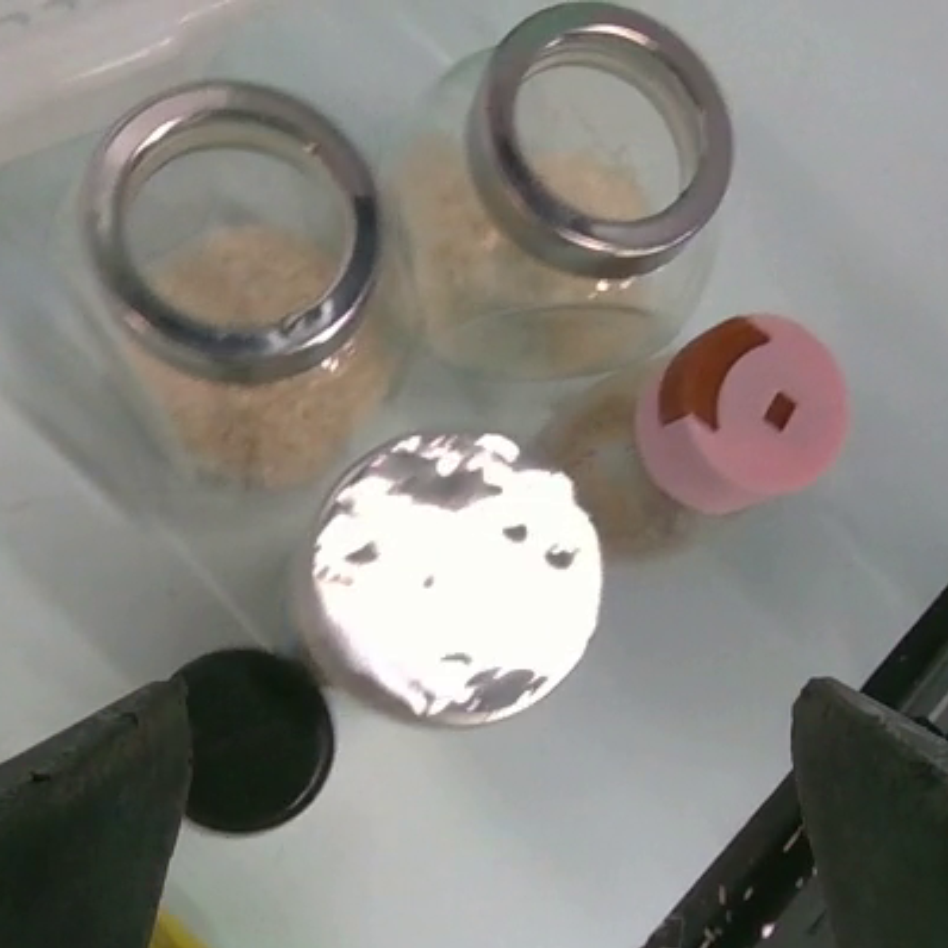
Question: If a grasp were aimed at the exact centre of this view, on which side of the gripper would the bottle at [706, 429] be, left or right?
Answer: Right.

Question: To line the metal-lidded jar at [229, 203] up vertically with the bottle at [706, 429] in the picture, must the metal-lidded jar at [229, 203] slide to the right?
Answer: Yes.

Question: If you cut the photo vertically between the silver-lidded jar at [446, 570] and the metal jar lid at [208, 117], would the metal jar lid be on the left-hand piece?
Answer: Yes.

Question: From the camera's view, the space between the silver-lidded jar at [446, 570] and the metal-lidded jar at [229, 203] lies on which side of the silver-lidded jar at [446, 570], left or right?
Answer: Left.

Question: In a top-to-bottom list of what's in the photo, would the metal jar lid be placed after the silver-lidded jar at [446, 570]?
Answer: No.

